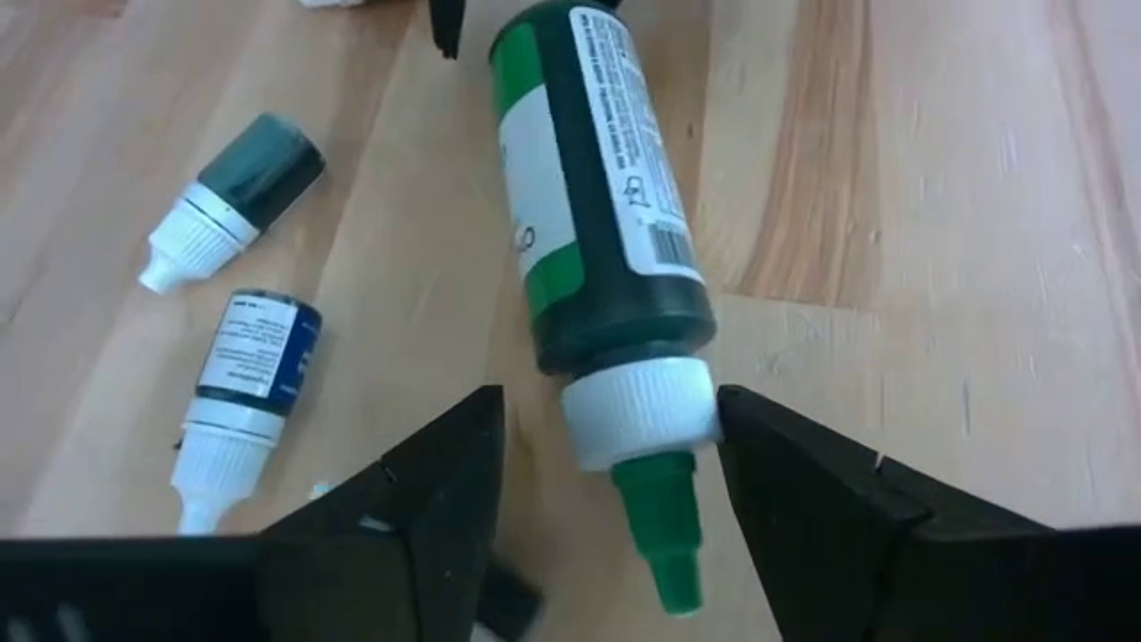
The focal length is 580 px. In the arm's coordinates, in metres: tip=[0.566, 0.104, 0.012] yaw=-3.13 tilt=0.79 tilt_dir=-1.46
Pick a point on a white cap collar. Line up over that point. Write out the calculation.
White cap collar: at (646, 409)
Where the gripper would land: (623, 417)
Offset right in the image: about 0.004 m
Offset up in the image: about -0.002 m
Image right, in the arm's axes = (cos(yaw), sin(yaw)) = (cos(-3.13), sin(-3.13)) = (-1.000, -0.012)
Image up, in the arm's axes = (-sin(yaw), cos(yaw)) = (0.012, -1.000)
Move = offset right * image right + offset up * image up = 0.004 * (-1.000, -0.012) + (-0.002) * (0.012, -1.000) = (-0.004, 0.002) m
Goal = tip + move = (0.566, 0.104) + (-0.004, 0.002) = (0.562, 0.106) m
Distance to move = sqrt((-0.004)^2 + 0.002^2) = 0.004 m
Lined up already (within 0.02 m)? 0.004 < 0.02, so yes
